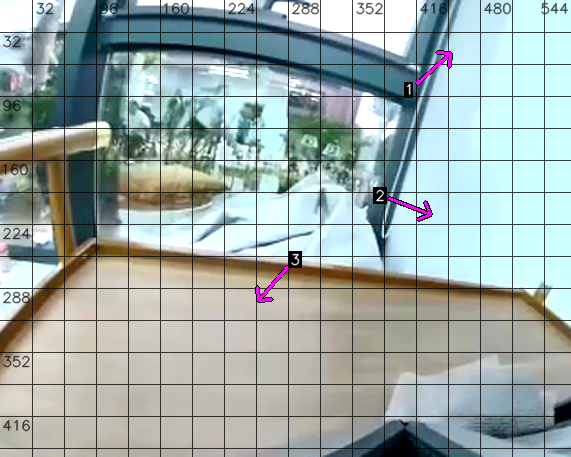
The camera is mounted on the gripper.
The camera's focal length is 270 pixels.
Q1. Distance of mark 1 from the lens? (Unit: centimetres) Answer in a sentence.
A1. The image puts mark 1 at a depth of 55.1 centimetres.

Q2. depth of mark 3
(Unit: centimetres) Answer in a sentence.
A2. Mark 3 sits 27.0 centimetres from the camera.

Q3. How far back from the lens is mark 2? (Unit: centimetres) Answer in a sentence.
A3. The camera sees mark 2 at a depth of 57.5 centimetres.

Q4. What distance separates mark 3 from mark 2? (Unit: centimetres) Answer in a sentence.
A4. The Euclidean distance from mark 3 to mark 2 measures 47.9 centimetres.

